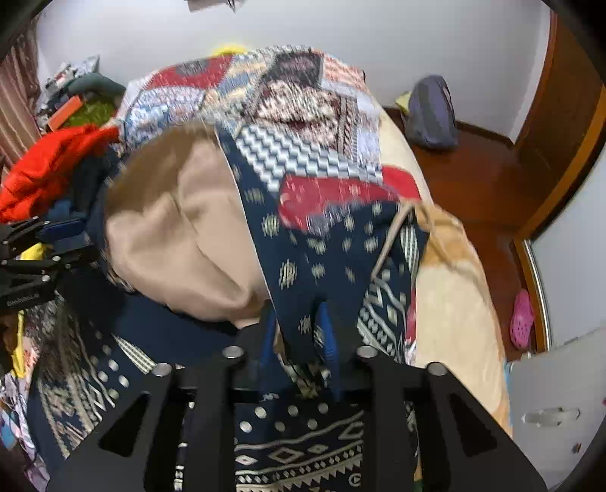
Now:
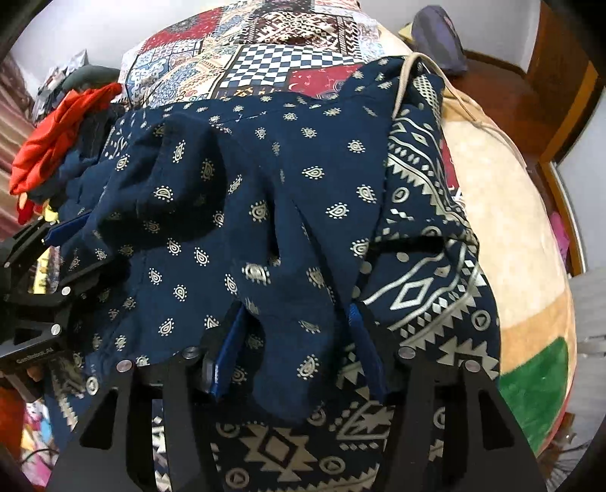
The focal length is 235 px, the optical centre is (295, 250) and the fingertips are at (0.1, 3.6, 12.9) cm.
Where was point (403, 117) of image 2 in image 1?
[382, 281]
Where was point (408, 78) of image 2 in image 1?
[396, 234]
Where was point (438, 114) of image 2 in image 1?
[415, 274]
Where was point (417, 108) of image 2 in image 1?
[398, 270]
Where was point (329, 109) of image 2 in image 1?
[314, 265]
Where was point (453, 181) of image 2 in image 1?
[411, 336]
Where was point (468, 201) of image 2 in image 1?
[419, 353]
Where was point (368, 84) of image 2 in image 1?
[355, 236]
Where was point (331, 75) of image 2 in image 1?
[323, 191]
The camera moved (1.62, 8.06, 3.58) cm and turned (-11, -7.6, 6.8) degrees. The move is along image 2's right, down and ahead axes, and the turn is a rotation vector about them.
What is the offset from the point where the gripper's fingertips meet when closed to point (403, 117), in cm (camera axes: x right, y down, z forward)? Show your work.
In image 1: (382, 281)
Lens distortion: too large to triangulate
Depth by eye ≈ 13.9 cm
Right of the camera ≈ 7.9 cm
Down from the camera ≈ -9.8 cm
Offset = (right, down, depth) − fingertips = (7.9, -9.8, 13.9) − (0.1, 3.6, 12.9) = (7.8, -13.4, 1.0) cm
Between the fingers? no
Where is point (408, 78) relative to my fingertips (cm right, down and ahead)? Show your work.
In image 1: (396, 234)
Lens distortion: too large to triangulate
Depth by eye ≈ 13.9 cm
Right of the camera ≈ 9.5 cm
Down from the camera ≈ -14.4 cm
Offset = (right, down, depth) − fingertips = (9.5, -14.4, 13.9) − (0.1, 3.6, 12.9) = (9.4, -18.0, 1.0) cm
Between the fingers? no
